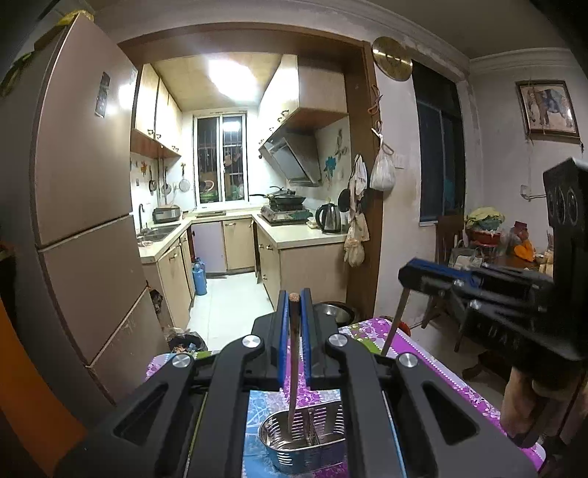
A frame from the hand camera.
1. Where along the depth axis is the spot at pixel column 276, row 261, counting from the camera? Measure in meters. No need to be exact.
1.59 meters
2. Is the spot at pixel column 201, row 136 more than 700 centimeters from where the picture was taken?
no
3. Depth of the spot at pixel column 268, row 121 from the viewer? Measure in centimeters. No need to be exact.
219 centimeters
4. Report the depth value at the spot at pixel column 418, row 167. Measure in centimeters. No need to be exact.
130 centimeters
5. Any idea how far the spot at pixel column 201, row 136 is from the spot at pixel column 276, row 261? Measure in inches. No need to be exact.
95 inches
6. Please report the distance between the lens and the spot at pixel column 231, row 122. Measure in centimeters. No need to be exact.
290 centimeters
